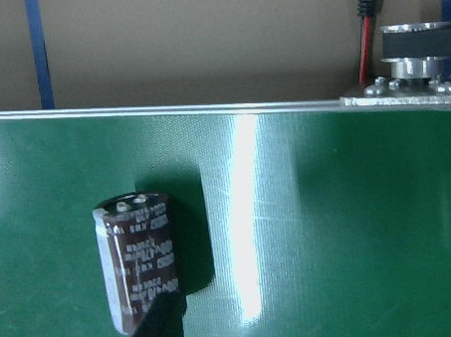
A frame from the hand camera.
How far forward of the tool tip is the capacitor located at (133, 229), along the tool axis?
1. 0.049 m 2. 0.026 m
2
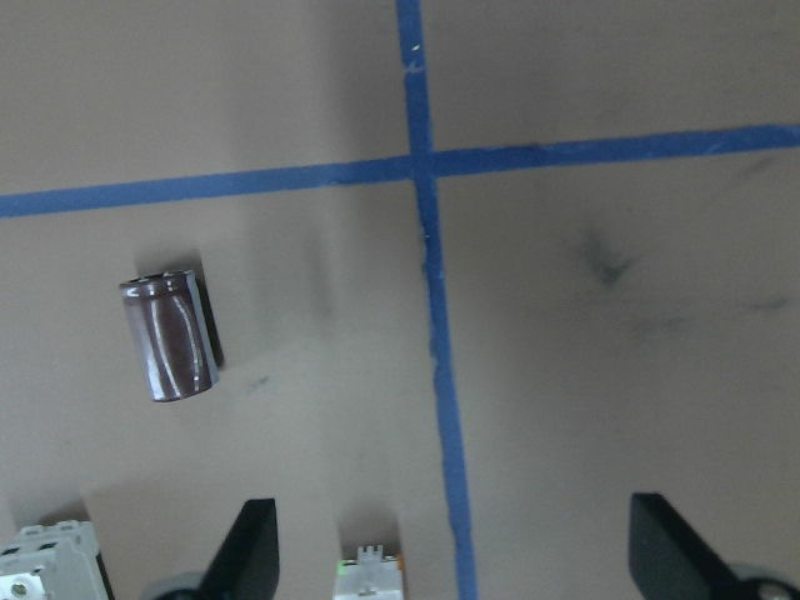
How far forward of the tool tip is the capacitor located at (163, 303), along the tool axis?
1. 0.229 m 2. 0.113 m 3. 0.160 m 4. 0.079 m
4
